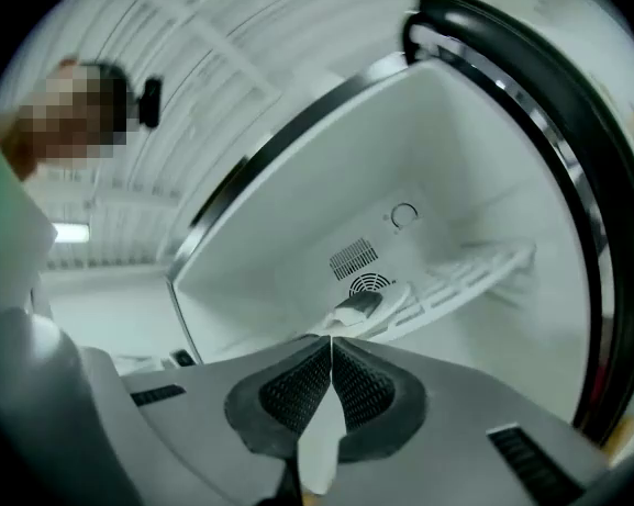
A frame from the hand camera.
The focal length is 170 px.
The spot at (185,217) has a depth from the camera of 2.05 meters.
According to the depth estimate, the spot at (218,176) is 1.83 meters from the camera.
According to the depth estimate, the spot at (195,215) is 2.14 meters from the camera.
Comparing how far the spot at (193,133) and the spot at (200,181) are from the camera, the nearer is the spot at (193,133).
